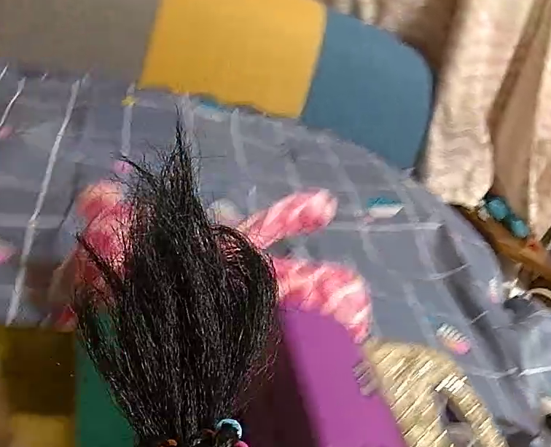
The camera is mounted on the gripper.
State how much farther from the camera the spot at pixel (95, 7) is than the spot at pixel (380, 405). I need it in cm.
63.8
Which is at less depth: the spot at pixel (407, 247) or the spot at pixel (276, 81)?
spot at pixel (407, 247)
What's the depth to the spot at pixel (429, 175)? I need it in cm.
125.0
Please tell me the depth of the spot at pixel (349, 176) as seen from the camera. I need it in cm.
87.5
